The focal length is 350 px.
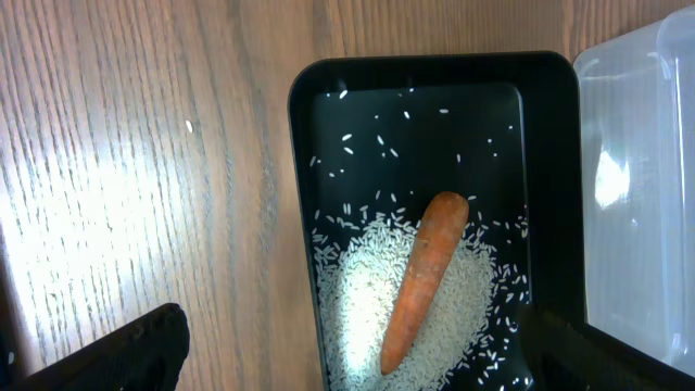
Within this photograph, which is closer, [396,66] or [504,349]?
[396,66]

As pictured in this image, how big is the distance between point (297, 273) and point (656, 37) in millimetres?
267

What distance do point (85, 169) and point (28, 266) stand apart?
6.2 centimetres

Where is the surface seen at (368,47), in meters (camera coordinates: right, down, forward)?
(0.013, -0.100, 0.235)

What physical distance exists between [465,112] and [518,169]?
6.2 centimetres

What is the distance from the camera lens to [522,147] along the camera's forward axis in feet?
0.863

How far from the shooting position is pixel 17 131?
0.189m

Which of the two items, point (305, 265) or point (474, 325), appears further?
point (474, 325)

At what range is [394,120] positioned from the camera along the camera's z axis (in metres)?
0.236

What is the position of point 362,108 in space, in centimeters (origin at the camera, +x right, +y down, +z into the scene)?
(0.8, -5.7, 23.0)

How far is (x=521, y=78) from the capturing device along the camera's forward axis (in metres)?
0.247

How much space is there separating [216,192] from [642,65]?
11.40 inches

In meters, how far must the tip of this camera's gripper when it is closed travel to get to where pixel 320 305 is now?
0.147

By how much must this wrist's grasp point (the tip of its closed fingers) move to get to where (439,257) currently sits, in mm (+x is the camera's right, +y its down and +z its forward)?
(58, 6, 129)

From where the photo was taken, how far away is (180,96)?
20.8cm

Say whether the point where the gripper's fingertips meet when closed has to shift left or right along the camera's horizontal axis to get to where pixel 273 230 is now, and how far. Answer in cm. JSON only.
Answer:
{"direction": "left", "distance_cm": 4.8}

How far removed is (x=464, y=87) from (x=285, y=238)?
0.161m

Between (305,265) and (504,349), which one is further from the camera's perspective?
(504,349)

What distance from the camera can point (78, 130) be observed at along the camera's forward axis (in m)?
0.196

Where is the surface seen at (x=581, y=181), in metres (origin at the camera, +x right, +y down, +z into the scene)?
(0.155, -0.010, 0.233)

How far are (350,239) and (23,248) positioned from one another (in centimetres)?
18.7

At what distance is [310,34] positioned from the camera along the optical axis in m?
0.225

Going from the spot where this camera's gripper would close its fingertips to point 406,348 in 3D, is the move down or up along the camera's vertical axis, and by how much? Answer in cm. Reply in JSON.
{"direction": "down", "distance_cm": 6.8}

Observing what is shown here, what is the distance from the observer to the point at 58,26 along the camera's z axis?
0.189 meters

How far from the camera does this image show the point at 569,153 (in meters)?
0.234
